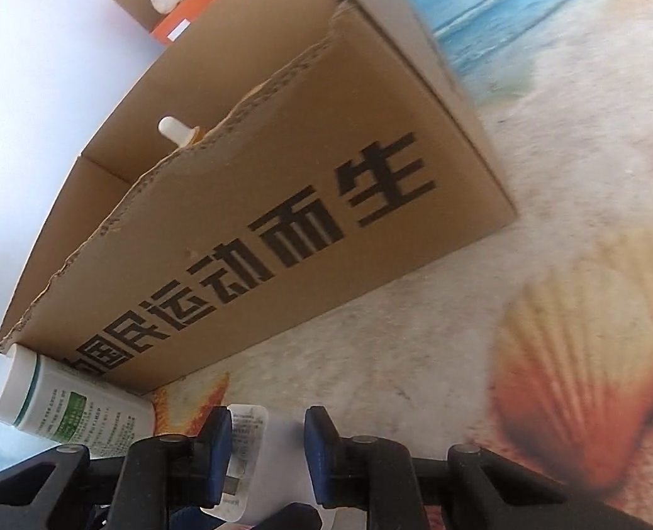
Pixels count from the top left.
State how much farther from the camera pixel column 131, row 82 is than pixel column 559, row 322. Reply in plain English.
The front-to-back separation from pixel column 559, row 322 back to pixel column 131, row 82 is 1071 mm.

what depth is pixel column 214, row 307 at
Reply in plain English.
The depth of pixel column 214, row 307 is 215 mm.

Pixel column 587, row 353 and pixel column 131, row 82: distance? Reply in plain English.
Between pixel column 587, row 353 and pixel column 131, row 82, the distance is 1378 mm.

